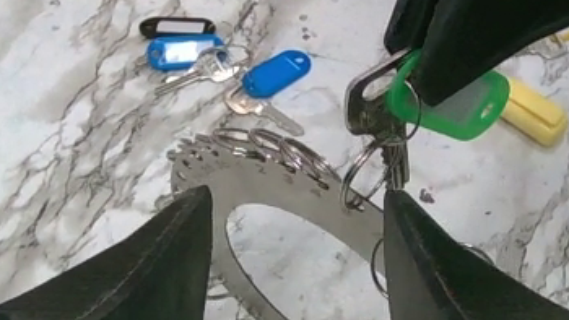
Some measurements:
Suppose a detector swapped the horizontal pixel positions of the green key at (473, 108) and the blue key at (267, 78), with x growing rightward. Would the x-value it gives the blue key at (267, 78) be too small or too large?
Answer:
Too large
Suppose a robot must pull the green key at (473, 108), not push it, so it lines up with the image centre. Which side of the green key at (473, 108) should the gripper hold, right or left?
Answer:
Left
